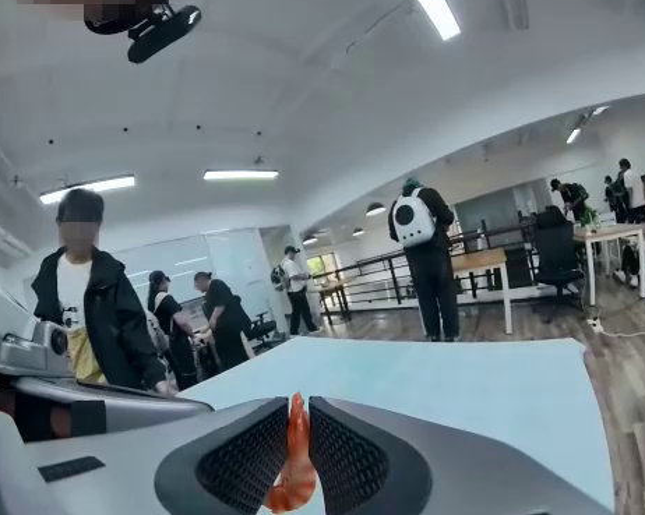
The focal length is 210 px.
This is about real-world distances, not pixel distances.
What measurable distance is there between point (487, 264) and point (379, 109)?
8.556 ft

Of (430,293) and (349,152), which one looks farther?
(349,152)

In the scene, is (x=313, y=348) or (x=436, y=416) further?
(x=313, y=348)

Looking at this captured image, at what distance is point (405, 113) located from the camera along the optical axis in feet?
8.77

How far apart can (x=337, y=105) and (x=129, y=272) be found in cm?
400.4

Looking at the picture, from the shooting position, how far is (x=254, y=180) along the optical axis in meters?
4.06

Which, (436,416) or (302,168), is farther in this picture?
(302,168)

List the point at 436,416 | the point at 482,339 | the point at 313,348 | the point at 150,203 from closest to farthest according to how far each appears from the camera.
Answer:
the point at 436,416 < the point at 313,348 < the point at 482,339 < the point at 150,203

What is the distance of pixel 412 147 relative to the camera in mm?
2738

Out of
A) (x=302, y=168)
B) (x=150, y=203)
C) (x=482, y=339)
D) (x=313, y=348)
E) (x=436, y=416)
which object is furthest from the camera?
(x=302, y=168)

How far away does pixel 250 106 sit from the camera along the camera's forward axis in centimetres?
260.6

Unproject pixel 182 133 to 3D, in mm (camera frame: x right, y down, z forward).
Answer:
(-1880, -1807, 2461)

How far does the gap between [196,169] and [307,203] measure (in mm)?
2152

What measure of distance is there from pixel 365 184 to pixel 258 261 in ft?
7.47

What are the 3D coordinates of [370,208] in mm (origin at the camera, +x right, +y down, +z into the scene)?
(1081, -1109, 4784)

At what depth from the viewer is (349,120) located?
3212 mm

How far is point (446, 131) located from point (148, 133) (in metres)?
3.77

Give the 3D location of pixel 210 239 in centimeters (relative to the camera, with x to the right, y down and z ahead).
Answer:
(-190.2, -35.6, 336.4)

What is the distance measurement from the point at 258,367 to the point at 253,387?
0.17 m

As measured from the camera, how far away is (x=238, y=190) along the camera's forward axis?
3.82 m

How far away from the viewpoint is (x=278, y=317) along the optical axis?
12.575 feet

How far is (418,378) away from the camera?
0.45 metres

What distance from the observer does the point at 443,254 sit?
5.668 ft
